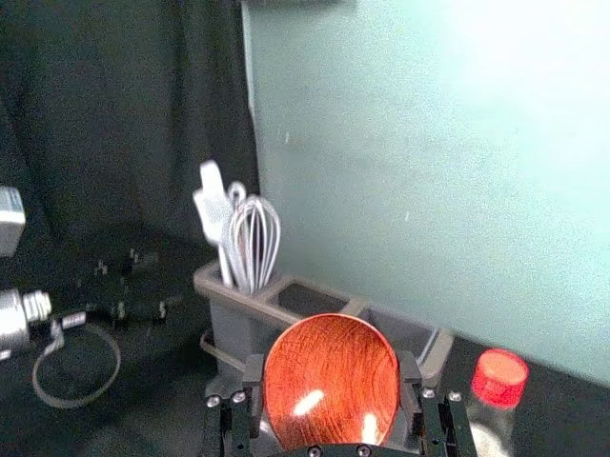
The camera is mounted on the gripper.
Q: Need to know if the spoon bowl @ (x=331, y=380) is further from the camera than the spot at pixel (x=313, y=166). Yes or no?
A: No.
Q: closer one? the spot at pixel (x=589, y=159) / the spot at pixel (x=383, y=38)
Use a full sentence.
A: Of the spot at pixel (x=589, y=159) and the spot at pixel (x=383, y=38), the lower depth value goes to the spot at pixel (x=589, y=159).
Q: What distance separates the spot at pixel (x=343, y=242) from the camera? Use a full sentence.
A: From the lens, the spot at pixel (x=343, y=242) is about 37.8 in away.
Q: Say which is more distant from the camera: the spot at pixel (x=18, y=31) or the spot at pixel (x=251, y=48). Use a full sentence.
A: For the spot at pixel (x=18, y=31) versus the spot at pixel (x=251, y=48), the deeper object is the spot at pixel (x=251, y=48).
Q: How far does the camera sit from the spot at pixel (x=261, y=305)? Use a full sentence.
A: As far as I can tell, the spot at pixel (x=261, y=305) is 12.8 in from the camera.
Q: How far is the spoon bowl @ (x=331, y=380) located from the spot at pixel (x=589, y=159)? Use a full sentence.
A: The segment joining the spoon bowl @ (x=331, y=380) and the spot at pixel (x=589, y=159) has a length of 27.1 in.
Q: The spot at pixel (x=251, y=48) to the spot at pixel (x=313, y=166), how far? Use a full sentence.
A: The real-world distance between the spot at pixel (x=251, y=48) and the spot at pixel (x=313, y=166) is approximately 12.5 in.
